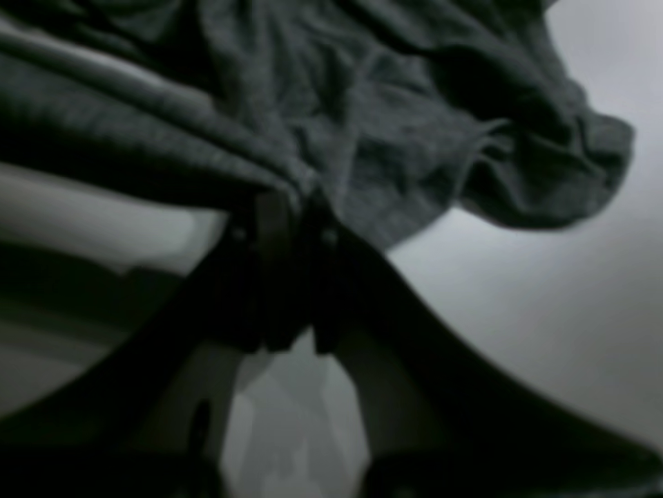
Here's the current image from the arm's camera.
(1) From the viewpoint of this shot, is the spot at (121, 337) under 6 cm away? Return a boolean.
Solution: false
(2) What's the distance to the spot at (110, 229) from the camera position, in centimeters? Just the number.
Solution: 14.2
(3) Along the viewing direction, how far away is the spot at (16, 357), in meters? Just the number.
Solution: 0.123
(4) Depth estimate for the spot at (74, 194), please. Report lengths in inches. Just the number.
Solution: 5.4
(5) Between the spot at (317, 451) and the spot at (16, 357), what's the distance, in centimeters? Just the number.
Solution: 11.8
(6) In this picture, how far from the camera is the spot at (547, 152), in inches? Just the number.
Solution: 7.7
